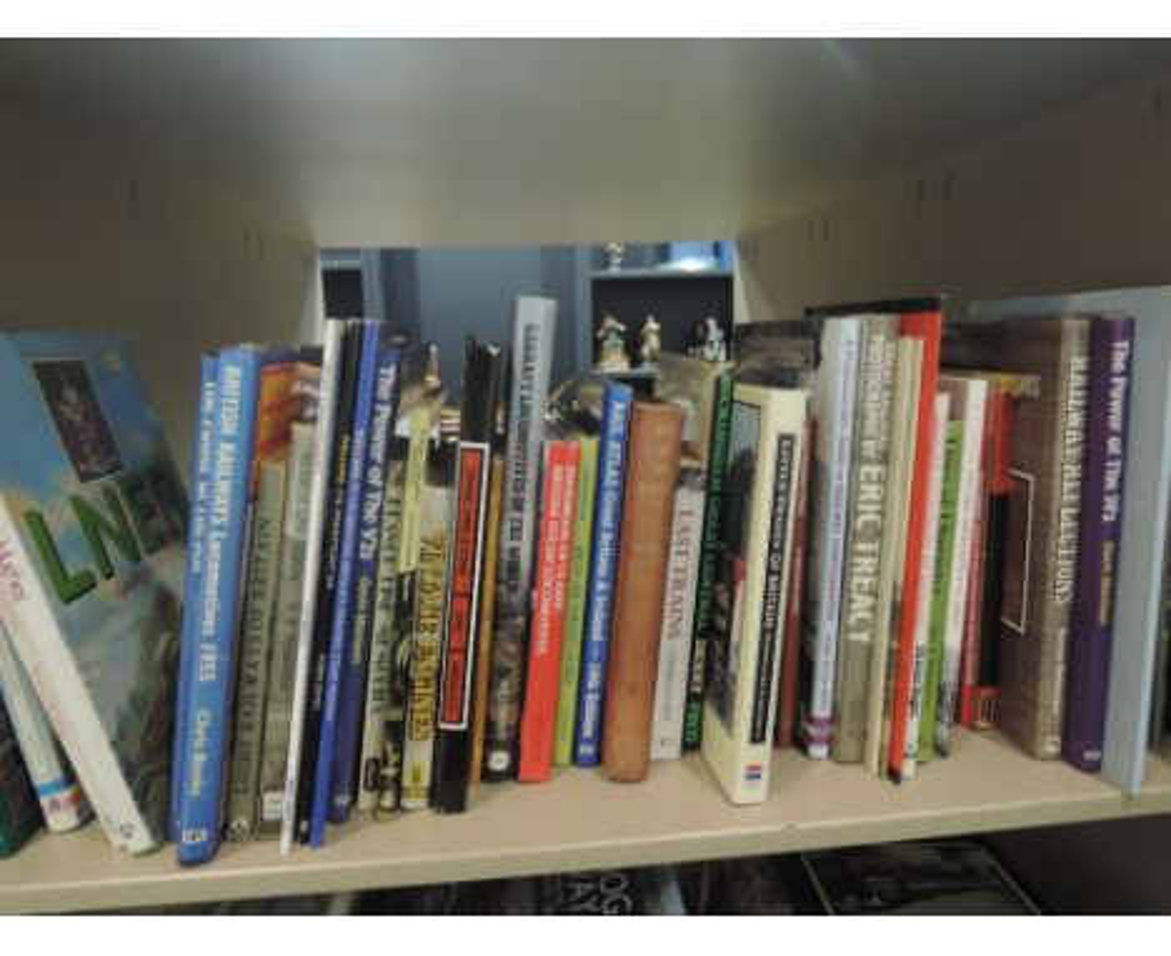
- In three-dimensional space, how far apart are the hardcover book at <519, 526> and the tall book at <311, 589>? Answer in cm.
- 12.8 cm
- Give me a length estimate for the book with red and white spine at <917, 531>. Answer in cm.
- 28.3 cm
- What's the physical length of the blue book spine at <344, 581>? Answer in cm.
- 29.7 cm
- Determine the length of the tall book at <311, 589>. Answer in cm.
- 29.6 cm
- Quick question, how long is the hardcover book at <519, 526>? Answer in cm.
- 29.1 cm
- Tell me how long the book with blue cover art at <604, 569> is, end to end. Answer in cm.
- 23.4 cm
